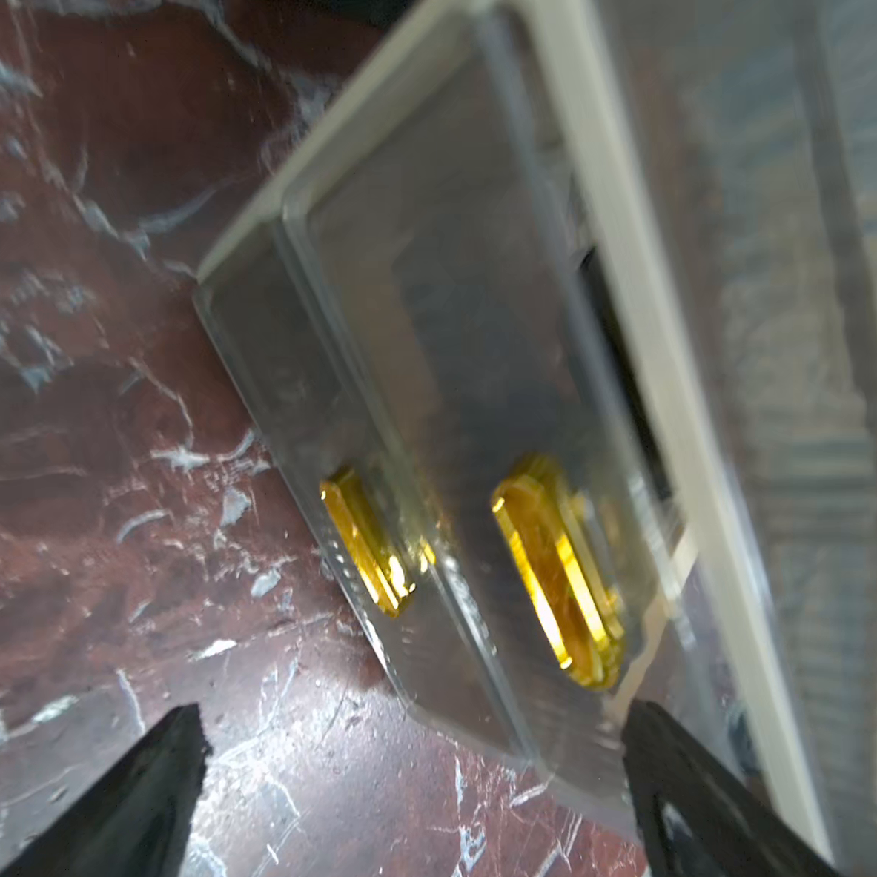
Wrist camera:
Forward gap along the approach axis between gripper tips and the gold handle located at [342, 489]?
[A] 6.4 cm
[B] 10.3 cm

A

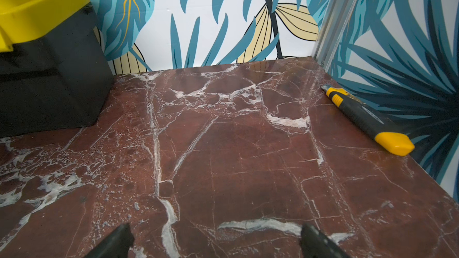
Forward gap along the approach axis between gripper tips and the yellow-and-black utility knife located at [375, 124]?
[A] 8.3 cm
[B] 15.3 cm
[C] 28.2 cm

B

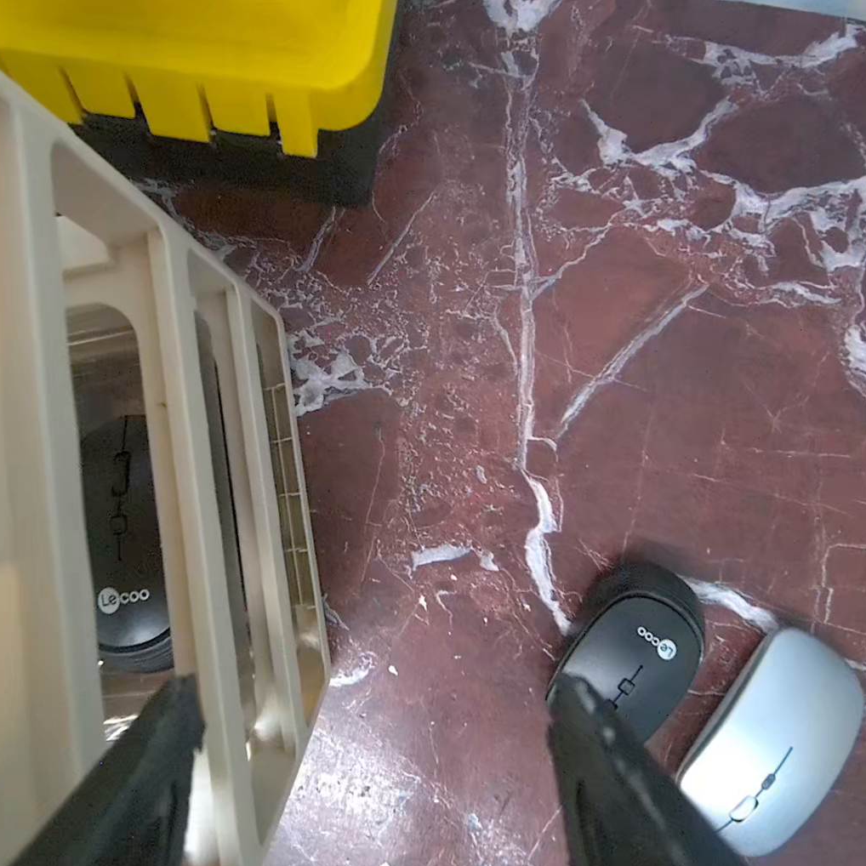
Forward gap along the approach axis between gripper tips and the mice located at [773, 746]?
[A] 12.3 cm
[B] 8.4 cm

A

